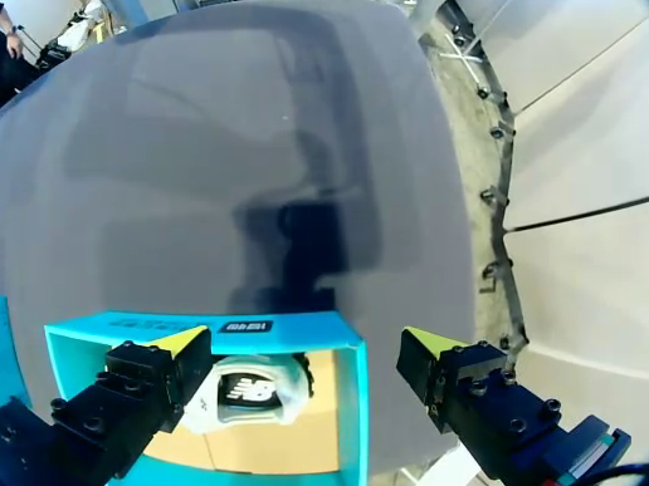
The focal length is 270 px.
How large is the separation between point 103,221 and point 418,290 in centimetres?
50.8

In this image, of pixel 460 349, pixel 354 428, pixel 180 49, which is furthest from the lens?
pixel 180 49

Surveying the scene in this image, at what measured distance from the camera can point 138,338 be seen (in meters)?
0.20

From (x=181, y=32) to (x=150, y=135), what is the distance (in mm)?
264

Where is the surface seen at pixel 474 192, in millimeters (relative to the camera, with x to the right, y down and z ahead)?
(810, -258, 1248)

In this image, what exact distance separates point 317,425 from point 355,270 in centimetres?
24.3

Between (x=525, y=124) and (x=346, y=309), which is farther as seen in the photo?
(x=525, y=124)

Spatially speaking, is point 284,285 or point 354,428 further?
point 284,285

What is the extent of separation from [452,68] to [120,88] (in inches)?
71.67

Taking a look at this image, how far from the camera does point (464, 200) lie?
397mm

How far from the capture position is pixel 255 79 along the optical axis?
370 mm

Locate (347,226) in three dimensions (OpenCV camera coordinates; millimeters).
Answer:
(32, -22, 368)

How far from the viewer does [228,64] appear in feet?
1.21

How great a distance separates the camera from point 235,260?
1.131ft

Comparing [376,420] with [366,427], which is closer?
[366,427]

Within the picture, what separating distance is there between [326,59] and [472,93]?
149.5 cm

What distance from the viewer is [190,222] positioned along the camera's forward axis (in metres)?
0.34

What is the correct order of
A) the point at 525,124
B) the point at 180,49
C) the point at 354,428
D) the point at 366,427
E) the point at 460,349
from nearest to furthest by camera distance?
the point at 460,349
the point at 366,427
the point at 354,428
the point at 180,49
the point at 525,124

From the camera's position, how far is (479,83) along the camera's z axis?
135.4 centimetres

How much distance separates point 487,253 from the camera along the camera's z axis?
1227 mm

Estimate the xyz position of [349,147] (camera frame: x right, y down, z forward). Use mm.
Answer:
(38, -142, 378)

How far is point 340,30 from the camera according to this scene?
40.1 centimetres

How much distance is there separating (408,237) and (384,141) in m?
0.15
